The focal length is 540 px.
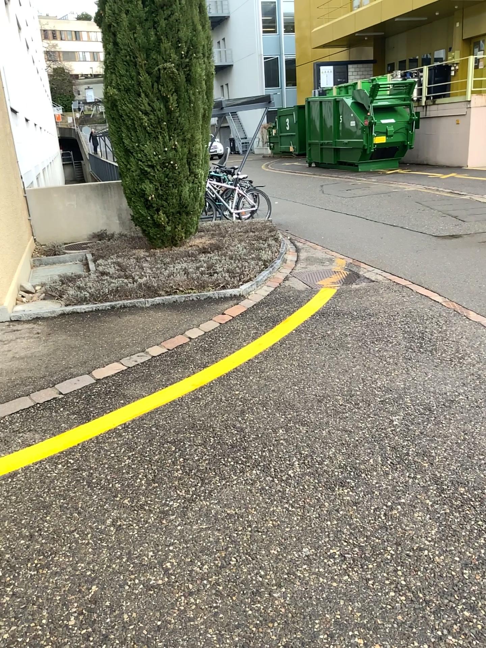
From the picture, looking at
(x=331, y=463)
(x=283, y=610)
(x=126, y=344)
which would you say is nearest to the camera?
(x=283, y=610)

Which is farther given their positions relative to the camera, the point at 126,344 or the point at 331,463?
the point at 126,344

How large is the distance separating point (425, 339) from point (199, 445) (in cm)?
210

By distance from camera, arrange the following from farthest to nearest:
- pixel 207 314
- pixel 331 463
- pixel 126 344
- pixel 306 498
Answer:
1. pixel 207 314
2. pixel 126 344
3. pixel 331 463
4. pixel 306 498

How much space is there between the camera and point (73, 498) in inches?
93.3

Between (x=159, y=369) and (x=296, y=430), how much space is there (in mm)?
1184

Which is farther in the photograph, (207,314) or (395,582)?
(207,314)

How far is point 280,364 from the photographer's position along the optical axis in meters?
3.69

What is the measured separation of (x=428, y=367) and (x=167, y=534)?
2163 millimetres

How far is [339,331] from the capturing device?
4215mm

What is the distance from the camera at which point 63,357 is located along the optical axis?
151 inches

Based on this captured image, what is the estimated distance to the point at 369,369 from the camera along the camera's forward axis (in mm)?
3561

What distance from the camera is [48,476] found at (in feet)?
8.34

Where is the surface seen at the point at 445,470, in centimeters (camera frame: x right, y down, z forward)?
(94, 71, 247)

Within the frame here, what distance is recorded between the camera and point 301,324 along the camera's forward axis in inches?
172

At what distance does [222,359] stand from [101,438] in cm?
115

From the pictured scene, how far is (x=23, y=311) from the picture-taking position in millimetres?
4730

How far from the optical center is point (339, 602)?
1823 mm

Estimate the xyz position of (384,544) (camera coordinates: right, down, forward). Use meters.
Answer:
(0.55, 0.87, 2.06)

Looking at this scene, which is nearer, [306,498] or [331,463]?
[306,498]

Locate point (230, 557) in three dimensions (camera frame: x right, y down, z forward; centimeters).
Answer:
(-4, 90, 203)

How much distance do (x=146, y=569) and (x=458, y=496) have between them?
1.33 metres

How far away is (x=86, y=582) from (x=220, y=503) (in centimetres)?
63
